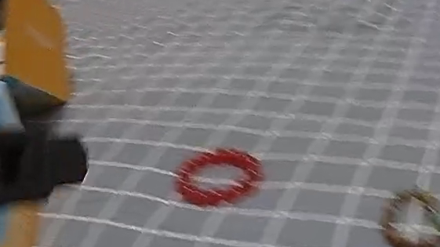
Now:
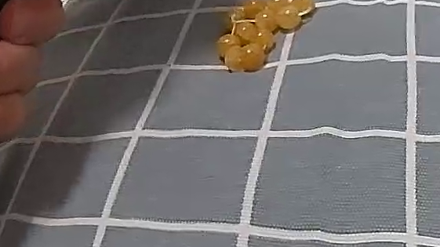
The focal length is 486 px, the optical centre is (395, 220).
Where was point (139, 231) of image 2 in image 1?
out of view
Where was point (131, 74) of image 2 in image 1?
out of view
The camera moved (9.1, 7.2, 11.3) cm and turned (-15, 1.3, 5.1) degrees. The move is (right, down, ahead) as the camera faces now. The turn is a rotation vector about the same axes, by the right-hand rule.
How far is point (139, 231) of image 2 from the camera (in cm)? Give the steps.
Match in image 1: out of view, so can't triangulate
Depth ≈ 13.6 cm
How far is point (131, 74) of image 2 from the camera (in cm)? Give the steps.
Match in image 1: out of view, so can't triangulate
Depth ≈ 17.4 cm
